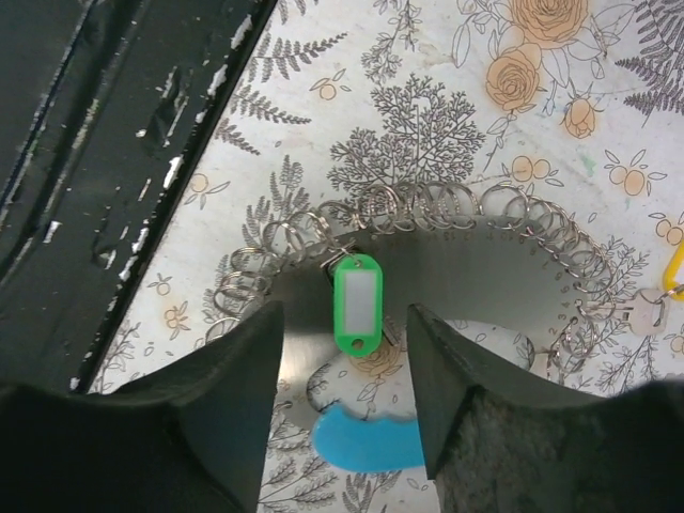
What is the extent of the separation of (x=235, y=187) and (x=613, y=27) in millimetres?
201

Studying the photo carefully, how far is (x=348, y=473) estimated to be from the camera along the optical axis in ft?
0.693

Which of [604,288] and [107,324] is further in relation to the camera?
[604,288]

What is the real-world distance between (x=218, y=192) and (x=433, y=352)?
0.133 metres

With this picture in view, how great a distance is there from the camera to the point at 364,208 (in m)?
0.200

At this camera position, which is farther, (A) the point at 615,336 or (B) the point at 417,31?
(A) the point at 615,336

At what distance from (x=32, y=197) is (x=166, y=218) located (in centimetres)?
5.8

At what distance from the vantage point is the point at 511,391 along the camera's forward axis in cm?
7.4

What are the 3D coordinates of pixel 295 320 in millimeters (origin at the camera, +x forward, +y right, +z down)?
(201, -24, 28)

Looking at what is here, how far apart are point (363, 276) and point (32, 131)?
0.522 feet

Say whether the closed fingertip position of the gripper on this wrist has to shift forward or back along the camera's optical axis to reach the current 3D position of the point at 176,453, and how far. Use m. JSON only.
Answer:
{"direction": "back", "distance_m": 0.090}

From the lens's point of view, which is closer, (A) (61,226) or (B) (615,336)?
(A) (61,226)

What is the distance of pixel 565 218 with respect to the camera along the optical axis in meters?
0.210

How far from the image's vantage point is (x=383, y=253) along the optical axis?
202 millimetres

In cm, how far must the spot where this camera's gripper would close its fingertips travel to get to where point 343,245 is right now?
5.6

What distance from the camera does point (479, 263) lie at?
20.8cm

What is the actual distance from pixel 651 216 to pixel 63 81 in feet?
0.949

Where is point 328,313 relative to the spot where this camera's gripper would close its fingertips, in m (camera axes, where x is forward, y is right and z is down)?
(0.053, -0.008, 0.007)

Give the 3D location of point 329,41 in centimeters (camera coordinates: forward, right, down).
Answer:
(19.2, -0.7, -10.2)

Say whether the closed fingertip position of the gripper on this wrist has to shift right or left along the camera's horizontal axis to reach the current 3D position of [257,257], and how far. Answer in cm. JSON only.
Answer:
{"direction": "left", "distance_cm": 4.1}

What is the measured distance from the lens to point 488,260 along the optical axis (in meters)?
0.208

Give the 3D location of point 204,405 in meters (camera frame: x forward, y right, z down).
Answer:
(0.069, -0.023, 0.024)

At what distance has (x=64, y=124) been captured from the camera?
183 mm

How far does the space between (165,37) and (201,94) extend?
29 mm

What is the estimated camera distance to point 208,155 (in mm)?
192
